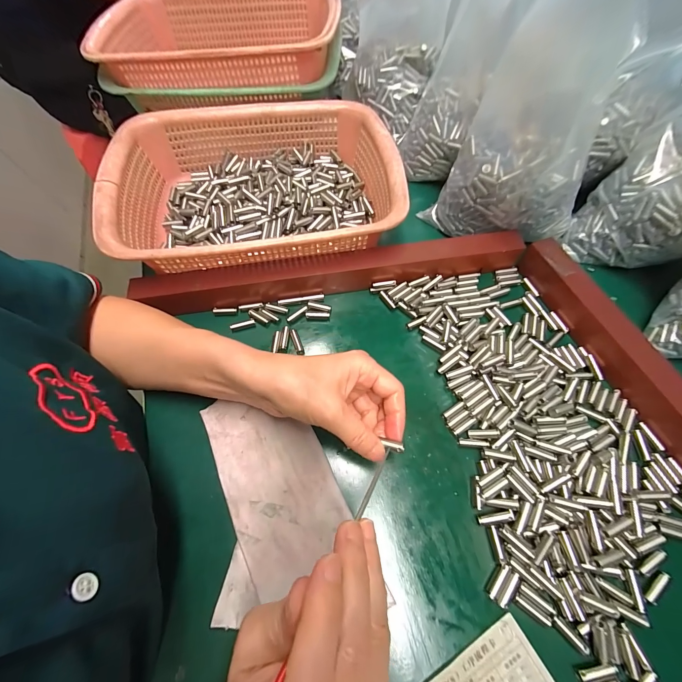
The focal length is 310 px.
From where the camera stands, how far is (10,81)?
31.58 inches

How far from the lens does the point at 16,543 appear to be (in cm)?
12.1

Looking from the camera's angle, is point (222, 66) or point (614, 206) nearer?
point (614, 206)

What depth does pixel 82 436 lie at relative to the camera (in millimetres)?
161

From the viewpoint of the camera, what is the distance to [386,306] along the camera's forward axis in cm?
33.3

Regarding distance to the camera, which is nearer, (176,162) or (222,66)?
(222,66)

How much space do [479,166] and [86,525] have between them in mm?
391

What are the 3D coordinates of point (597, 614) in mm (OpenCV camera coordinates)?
(174, 186, 211)

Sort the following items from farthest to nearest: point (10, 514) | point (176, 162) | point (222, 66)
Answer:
point (176, 162)
point (222, 66)
point (10, 514)

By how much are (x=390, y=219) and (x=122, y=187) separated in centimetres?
27.1

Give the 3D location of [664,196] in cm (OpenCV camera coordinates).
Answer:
(29.0, -12.9, 27.9)

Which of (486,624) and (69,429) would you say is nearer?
(69,429)

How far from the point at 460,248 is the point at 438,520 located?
0.833 ft

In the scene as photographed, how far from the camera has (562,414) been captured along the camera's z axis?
0.869 ft

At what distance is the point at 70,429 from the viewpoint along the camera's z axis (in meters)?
0.16

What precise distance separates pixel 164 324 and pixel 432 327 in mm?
247

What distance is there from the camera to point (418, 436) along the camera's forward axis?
0.27m

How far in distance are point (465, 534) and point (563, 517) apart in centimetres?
7.3

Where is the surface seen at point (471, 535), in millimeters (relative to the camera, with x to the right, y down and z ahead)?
(101, 150, 240)

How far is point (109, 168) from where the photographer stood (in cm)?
30.8

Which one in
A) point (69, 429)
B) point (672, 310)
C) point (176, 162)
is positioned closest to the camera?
point (69, 429)

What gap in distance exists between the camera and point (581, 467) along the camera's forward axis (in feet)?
0.81

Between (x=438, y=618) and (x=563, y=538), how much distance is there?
107mm
